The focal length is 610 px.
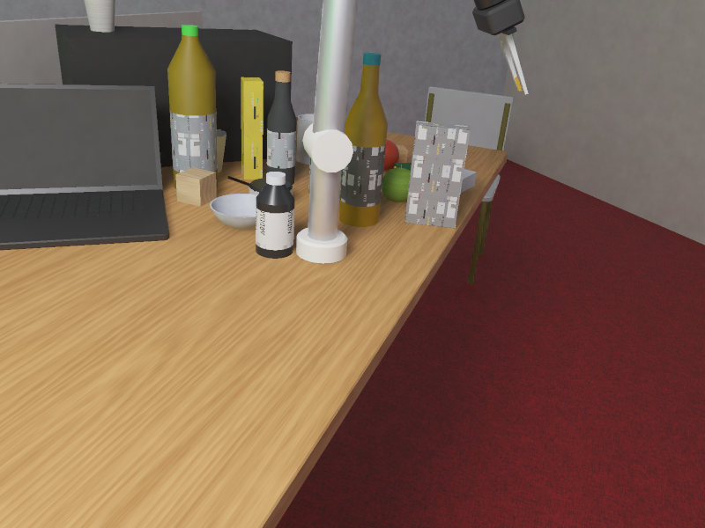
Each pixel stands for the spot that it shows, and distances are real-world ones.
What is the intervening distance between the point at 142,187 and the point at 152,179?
2.5 cm

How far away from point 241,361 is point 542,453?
5.024 feet

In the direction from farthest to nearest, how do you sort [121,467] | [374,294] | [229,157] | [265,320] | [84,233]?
[229,157]
[84,233]
[374,294]
[265,320]
[121,467]

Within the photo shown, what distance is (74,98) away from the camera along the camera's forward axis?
116.1 centimetres

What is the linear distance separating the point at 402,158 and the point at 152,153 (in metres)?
0.601

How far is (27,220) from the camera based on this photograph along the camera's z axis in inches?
40.10

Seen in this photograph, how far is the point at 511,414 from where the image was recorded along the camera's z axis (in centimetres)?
214.0

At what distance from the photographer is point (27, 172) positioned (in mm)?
1128

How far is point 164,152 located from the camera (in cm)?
135.1

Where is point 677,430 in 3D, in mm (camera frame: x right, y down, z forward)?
(1126, 579, 2123)

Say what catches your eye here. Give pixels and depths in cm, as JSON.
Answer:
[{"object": "laptop", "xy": [79, 165], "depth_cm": 115.6}, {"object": "bottle", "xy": [192, 106], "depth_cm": 115.4}, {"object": "block", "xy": [196, 187], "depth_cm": 115.1}, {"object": "box", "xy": [436, 173], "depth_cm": 111.8}]

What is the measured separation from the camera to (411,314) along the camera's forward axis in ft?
8.900

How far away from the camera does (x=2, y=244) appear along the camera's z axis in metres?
0.935

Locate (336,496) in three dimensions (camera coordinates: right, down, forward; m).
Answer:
(-0.047, 0.665, 1.748)

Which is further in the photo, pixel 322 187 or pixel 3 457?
pixel 322 187

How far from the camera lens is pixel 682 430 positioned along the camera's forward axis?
6.974 feet

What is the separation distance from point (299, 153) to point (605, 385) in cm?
157.7

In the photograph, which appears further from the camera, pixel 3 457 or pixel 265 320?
pixel 265 320
